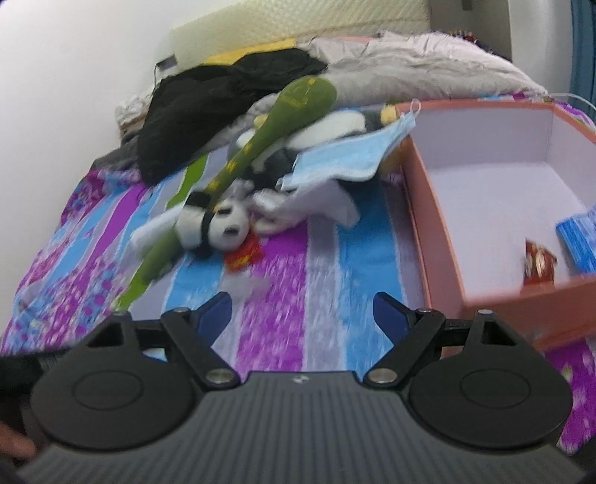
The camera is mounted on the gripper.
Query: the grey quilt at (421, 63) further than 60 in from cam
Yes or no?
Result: no
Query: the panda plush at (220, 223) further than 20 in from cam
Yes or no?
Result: no
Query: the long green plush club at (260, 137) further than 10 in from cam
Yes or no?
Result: yes
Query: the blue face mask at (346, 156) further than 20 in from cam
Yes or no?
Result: no
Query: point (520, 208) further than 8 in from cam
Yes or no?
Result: yes
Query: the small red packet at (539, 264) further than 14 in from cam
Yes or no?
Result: no
